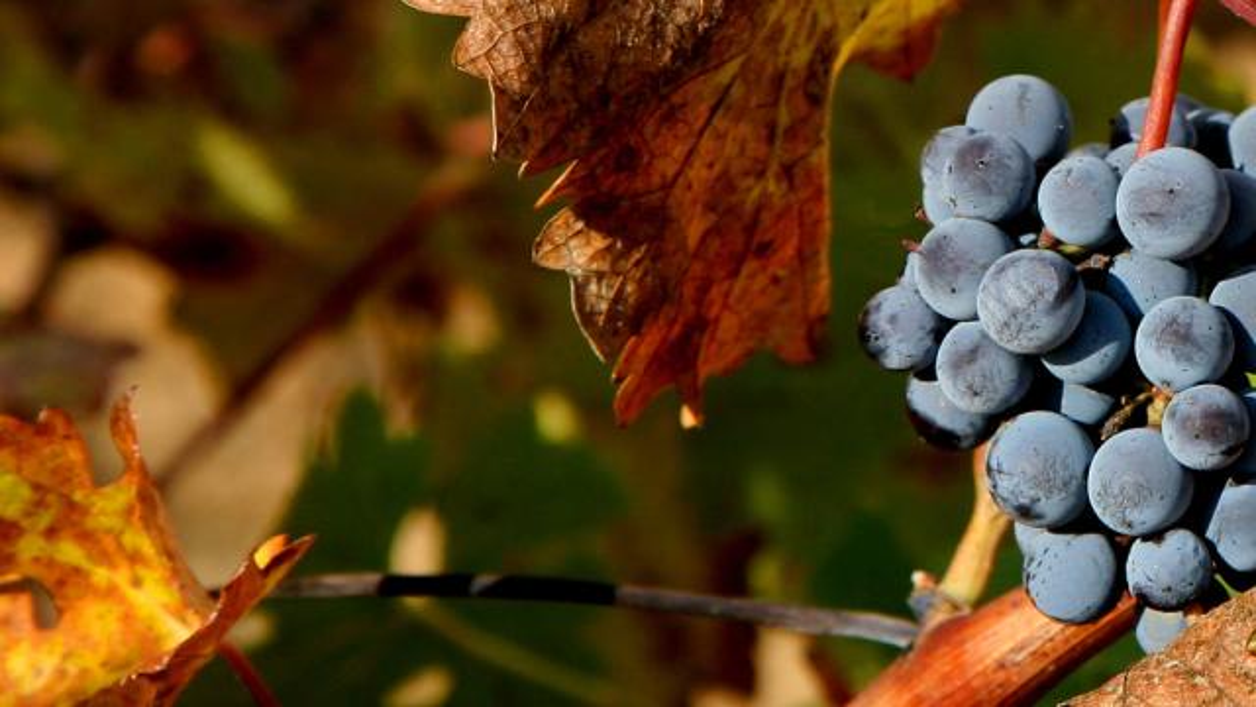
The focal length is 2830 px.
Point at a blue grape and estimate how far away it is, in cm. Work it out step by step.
Pixel: (1039, 468)
Edge pixels: (1039, 527), (1041, 411)
Span in the image = √((1041 - 1039)² + (527 - 411)²) = 116 px
Actual span ≈ 1.3 cm
Distance = focal length · actual span / span in the image = 2830 · 1.3 / 116 = 31.7 cm
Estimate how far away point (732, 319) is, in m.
0.377
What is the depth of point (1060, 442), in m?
0.318
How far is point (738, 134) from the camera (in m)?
0.362
